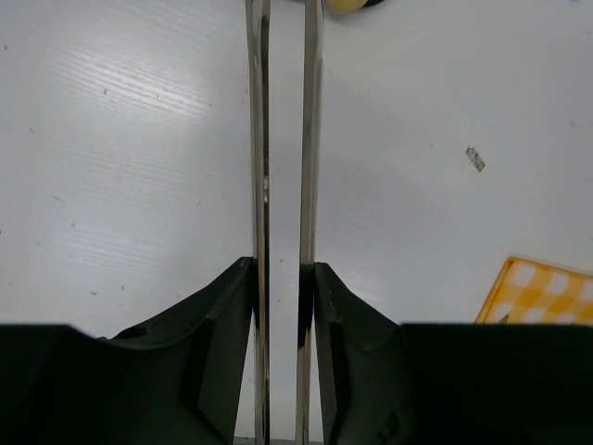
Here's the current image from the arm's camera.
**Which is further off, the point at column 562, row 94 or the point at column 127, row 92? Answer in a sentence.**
The point at column 562, row 94 is more distant.

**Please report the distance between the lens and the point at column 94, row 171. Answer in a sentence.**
It's roughly 30.4 centimeters from the lens.

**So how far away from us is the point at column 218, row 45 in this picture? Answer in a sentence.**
Its depth is about 29.1 centimeters.

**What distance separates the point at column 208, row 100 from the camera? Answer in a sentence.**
The point at column 208, row 100 sits about 30.3 centimeters away.

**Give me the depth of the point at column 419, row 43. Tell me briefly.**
Around 32.1 centimeters.

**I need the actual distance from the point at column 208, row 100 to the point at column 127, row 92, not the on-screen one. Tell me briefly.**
About 6.3 centimeters, straight-line.

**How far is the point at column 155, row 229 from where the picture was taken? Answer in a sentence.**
I'd estimate 32.9 centimeters.

